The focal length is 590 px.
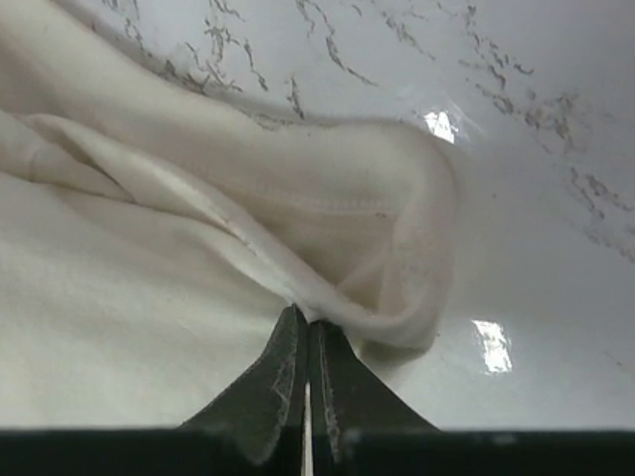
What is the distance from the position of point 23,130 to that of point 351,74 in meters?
0.10

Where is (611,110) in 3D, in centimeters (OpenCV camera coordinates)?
(5.6, -2.4, 11.0)

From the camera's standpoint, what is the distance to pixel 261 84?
0.481 ft

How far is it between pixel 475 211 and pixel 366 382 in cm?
5.4

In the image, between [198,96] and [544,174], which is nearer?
[544,174]

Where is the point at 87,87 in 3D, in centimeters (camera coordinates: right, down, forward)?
(-6.6, -4.3, 16.7)

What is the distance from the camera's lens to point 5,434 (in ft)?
0.11

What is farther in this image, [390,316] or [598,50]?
[390,316]

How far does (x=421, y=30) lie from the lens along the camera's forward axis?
0.401 feet

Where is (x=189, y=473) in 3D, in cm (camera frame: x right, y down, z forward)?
(-0.7, 1.3, 3.3)

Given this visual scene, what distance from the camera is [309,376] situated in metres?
0.10

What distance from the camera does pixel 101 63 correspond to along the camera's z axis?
163 millimetres

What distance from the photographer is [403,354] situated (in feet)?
0.51

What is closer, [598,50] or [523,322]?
[598,50]

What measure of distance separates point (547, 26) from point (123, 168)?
111 mm

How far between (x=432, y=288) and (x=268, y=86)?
0.06 meters

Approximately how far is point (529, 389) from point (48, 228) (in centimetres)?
13.6

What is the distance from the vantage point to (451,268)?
5.49 inches

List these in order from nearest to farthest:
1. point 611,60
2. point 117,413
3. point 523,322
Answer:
point 611,60 → point 523,322 → point 117,413

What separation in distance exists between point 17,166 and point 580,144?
0.15m

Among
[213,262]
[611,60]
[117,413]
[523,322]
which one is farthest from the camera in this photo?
[117,413]

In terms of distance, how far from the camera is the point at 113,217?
0.17 meters

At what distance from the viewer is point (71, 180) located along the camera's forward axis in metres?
0.17
